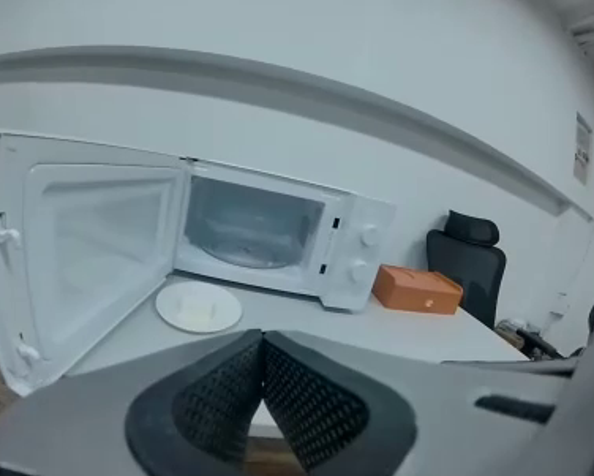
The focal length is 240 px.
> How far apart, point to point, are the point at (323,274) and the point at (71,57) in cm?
161.5
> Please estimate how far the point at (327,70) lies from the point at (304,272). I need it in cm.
88.0
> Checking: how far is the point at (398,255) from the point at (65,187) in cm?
141.7
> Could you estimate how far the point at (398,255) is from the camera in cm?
132.5
